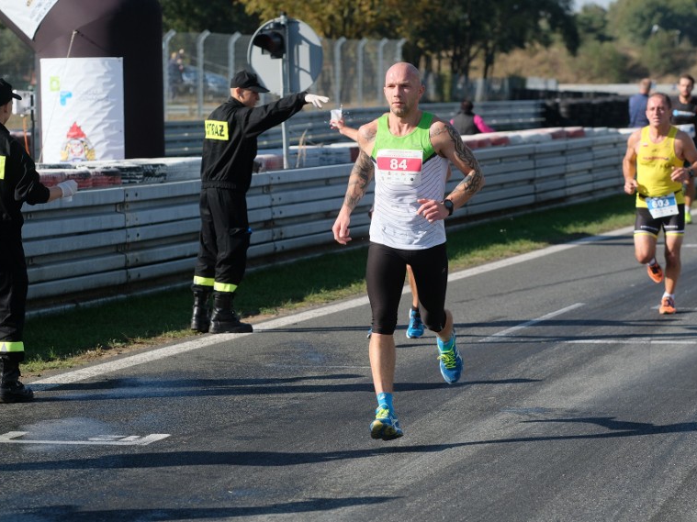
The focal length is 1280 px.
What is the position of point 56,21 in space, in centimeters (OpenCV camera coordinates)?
(-343, -281, 1496)

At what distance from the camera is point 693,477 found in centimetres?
607

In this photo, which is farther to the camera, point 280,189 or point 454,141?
point 280,189

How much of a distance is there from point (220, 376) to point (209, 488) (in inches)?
106

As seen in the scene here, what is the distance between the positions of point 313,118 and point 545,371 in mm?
24246

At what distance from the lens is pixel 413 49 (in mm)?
66858

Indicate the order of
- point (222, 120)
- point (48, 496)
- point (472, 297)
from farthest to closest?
1. point (472, 297)
2. point (222, 120)
3. point (48, 496)

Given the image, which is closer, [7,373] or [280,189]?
[7,373]

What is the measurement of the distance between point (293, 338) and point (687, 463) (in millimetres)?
4227

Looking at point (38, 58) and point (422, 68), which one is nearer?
point (38, 58)

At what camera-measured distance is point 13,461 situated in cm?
631

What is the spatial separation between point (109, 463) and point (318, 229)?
8.11 m

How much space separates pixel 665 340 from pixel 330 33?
44.0 meters

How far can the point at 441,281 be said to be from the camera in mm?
7061

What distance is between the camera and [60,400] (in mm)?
7769

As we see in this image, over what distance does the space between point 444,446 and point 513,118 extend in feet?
121

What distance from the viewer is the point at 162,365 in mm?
8876

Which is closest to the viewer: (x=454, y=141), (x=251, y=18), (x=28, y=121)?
(x=454, y=141)

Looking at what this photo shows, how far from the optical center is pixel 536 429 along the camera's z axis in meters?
7.00

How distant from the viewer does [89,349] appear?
942 cm

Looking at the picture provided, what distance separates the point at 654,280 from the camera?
38.5 ft

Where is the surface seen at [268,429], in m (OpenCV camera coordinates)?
(-0.44, 0.93, 7.02)

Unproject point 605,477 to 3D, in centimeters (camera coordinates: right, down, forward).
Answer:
(122, 103, 606)
